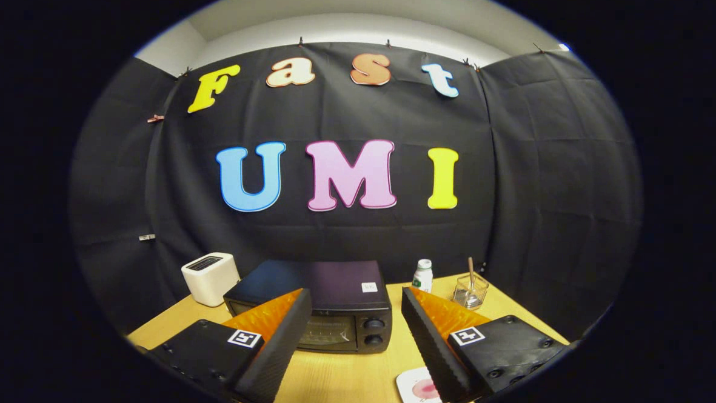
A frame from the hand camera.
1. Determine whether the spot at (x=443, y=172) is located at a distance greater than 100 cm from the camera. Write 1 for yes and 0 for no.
0
